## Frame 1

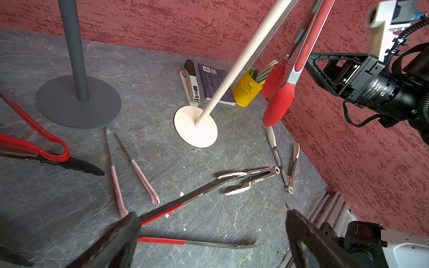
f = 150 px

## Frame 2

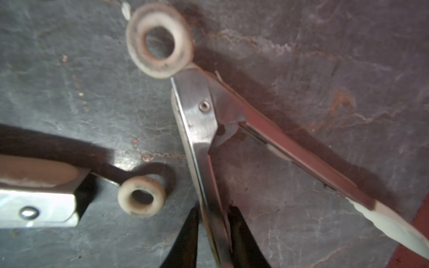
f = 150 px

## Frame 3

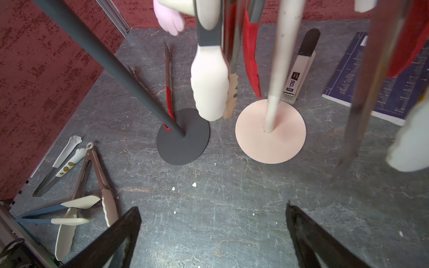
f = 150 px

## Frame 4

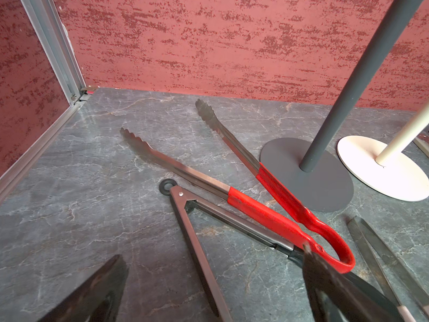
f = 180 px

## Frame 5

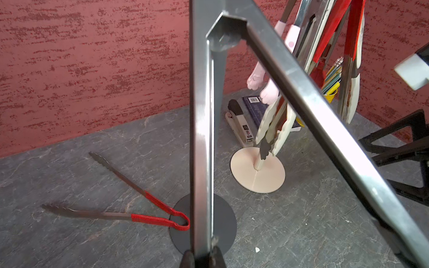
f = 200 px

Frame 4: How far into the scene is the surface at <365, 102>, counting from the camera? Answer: I'd say 45.9 cm.
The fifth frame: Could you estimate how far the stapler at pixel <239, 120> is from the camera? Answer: The camera is 59.7 cm from the stapler at pixel <239, 120>.
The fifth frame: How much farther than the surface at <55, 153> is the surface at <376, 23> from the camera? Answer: The surface at <376, 23> is farther by 18.7 cm.
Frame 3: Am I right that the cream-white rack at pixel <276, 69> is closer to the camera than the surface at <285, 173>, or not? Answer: Yes.
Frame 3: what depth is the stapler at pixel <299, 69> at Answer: 31.1 cm, roughly.
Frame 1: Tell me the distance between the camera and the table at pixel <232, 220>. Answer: Around 35.6 cm.
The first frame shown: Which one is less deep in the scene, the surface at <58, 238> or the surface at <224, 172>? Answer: That would be the surface at <58, 238>.
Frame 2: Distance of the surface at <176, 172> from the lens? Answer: It's roughly 8.9 cm from the lens.
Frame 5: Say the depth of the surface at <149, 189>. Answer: Roughly 46.1 cm.
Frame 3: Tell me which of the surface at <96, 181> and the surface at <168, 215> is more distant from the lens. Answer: Looks like the surface at <96, 181>.
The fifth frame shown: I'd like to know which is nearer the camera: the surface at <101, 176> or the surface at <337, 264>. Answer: That would be the surface at <337, 264>.
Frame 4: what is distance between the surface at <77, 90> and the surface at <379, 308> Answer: About 51.9 cm apart.
